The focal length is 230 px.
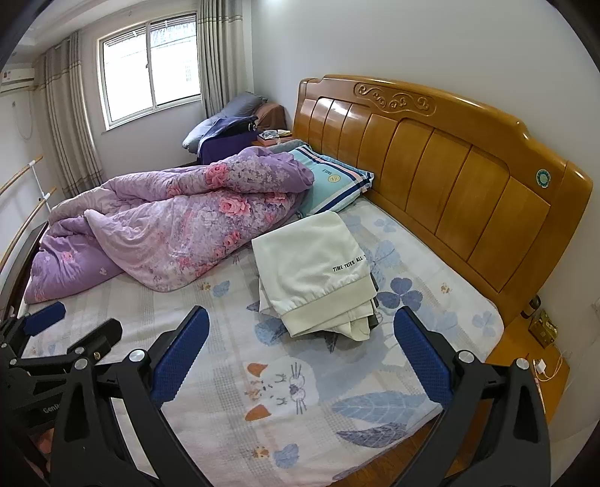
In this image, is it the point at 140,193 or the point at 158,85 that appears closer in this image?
the point at 140,193

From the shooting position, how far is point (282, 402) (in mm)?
432

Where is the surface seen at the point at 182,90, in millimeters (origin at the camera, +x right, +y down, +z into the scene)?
(-1567, -2019, 2230)

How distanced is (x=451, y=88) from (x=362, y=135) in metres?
0.524

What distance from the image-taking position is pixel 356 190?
1.044 m

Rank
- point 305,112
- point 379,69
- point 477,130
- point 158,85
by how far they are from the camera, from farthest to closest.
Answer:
point 158,85 > point 305,112 > point 379,69 > point 477,130

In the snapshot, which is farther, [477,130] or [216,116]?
[216,116]

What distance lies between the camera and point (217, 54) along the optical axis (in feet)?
6.491

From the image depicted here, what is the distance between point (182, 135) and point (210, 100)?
22.69 inches

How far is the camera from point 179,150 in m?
2.559

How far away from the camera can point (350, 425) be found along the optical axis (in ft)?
1.274

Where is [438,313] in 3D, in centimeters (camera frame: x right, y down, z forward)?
(40.5, 20.2, 59.5)

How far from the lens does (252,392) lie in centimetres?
44.4

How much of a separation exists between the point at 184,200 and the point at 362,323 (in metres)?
0.764

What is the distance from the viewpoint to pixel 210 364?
1.588 ft

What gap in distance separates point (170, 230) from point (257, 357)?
54.5cm

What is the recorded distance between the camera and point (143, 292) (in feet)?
2.116
